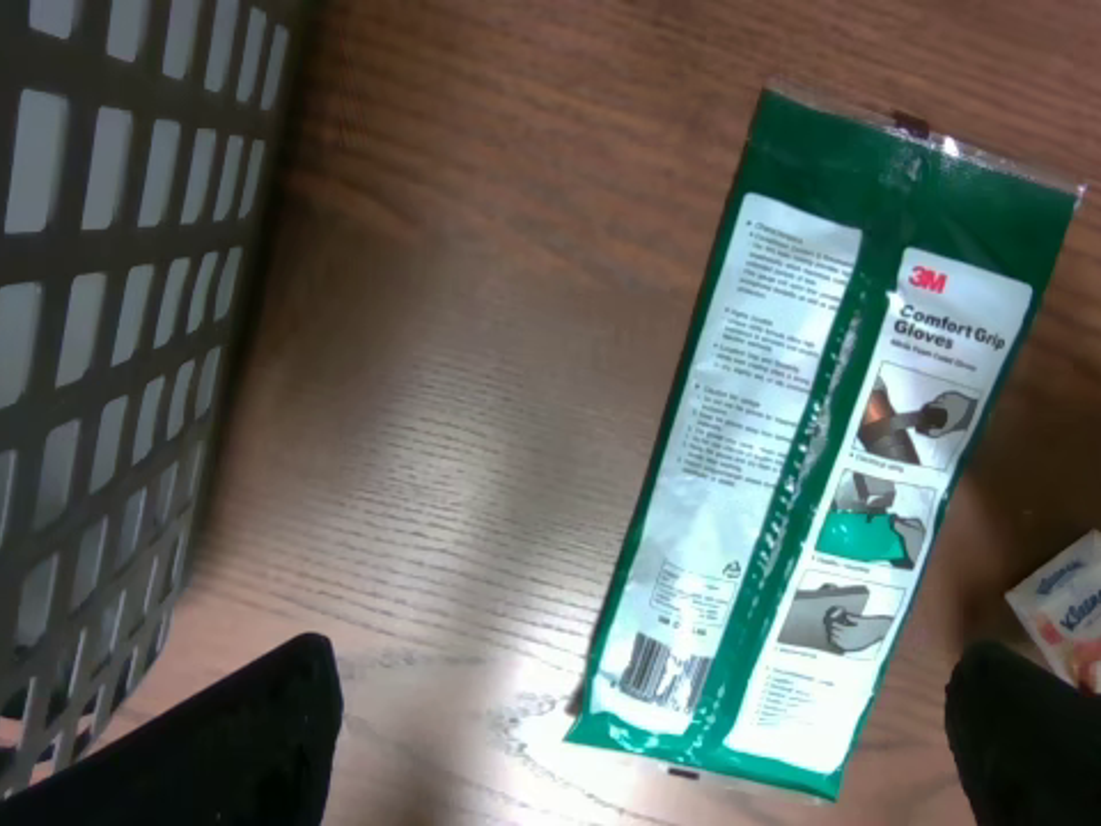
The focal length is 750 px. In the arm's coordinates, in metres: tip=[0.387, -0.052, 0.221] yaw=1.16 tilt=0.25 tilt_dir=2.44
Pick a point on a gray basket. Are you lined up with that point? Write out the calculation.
Gray basket: pixel (90, 106)
Spot straight below the gripper: (596, 376)
Gap right in the image ≈ -0.104 m
Gap up in the image ≈ 0.080 m
Image right, in the arm's axes = (cos(yaw), sin(yaw)) = (cos(1.16), sin(1.16)) = (0.399, 0.917)
Image up, in the arm's axes = (-sin(yaw), cos(yaw)) = (-0.917, 0.399)
Move = gap right · image right + gap up · image up = -0.104 · (0.399, 0.917) + 0.080 · (-0.917, 0.399) = (-0.115, -0.063) m
New position = tip + move = (0.387, -0.052) + (-0.115, -0.063) = (0.272, -0.115) m
Length of the move = √((-0.115)² + (-0.063)²) = 0.131 m
Lined up (within 0.02 m)? 0.131 ≥ 0.02, so no
